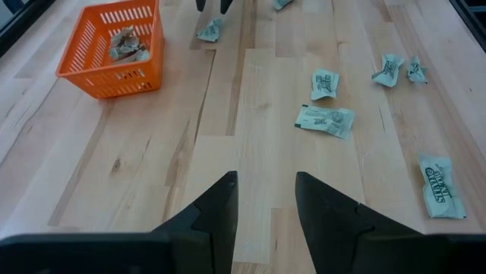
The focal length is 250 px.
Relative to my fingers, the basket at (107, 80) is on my left.
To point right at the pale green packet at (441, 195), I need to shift 16.5 cm right and 6.6 cm down.
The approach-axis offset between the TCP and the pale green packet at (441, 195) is 9.1 cm.
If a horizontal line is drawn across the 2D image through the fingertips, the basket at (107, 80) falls above it.
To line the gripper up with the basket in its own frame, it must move 2.2 cm up.
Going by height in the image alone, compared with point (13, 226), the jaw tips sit higher.
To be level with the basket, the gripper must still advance 20.3 cm.
